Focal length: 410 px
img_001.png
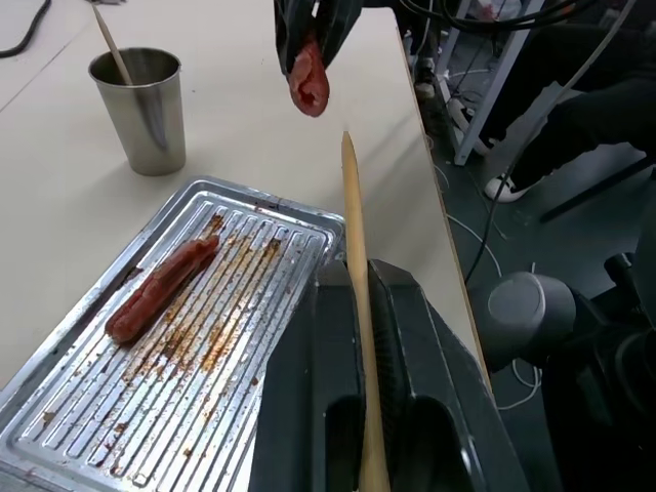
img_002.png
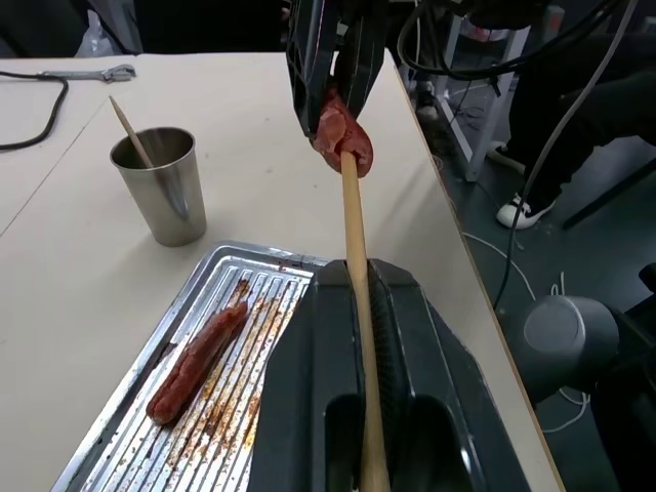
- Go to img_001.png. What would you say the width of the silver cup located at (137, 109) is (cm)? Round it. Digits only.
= 5
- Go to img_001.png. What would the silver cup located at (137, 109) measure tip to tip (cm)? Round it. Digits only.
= 10
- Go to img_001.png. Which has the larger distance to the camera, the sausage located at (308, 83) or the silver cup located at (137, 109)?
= silver cup
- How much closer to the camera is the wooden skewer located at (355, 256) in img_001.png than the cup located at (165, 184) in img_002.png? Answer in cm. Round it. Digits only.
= 21
